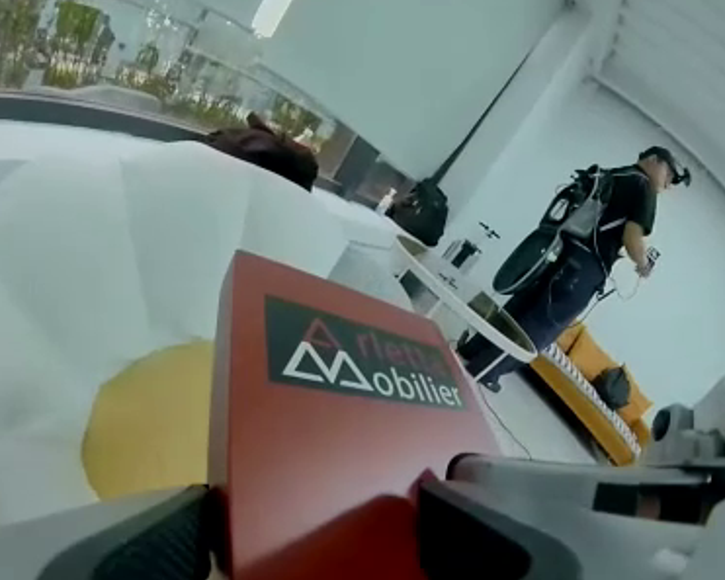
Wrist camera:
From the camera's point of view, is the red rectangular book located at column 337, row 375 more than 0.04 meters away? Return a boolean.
true
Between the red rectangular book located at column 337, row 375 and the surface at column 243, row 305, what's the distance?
0.044 meters
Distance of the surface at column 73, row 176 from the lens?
0.298 meters
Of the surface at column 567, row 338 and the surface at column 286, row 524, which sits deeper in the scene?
the surface at column 567, row 338
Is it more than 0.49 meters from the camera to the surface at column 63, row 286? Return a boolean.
false
